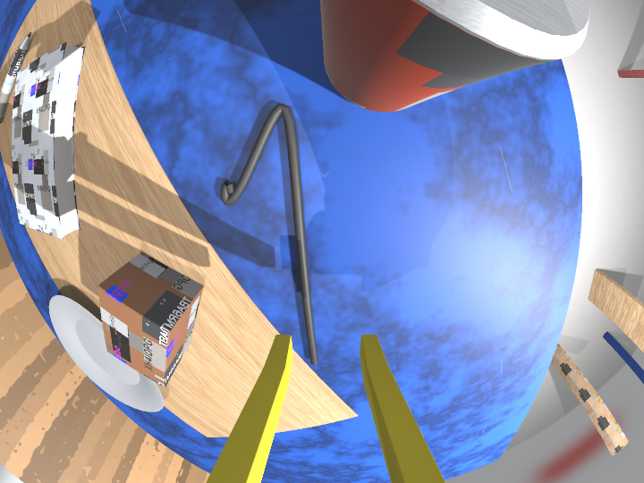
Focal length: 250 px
State whether the can located at 440,44 appears left or right of the gripper.

right

Give me the in-plane correction for aiming the gripper at the plate located at 97,358. Give it in m. Digits only. Use signs: + is right and down.

-0.332, 0.143

To reach the book located at 60,154, how far do I go left or right, up or down, forward or back, in m? Digits only. Count right and down and forward as positive.

-0.227, -0.127, 0.035

For alignment with the can located at 440,44, how much vertical motion in the tool frame does the gripper need, in m? Digits only. Positive means down.

-0.122

Operator question: how far should I jog the arm left/right and up/down to center on the box located at 148,316, in m? Digits only. Count right and down as positive.

-0.111, -0.011

Up or down relative to the camera picture to get the arm pointing at pixel 114,360?

down

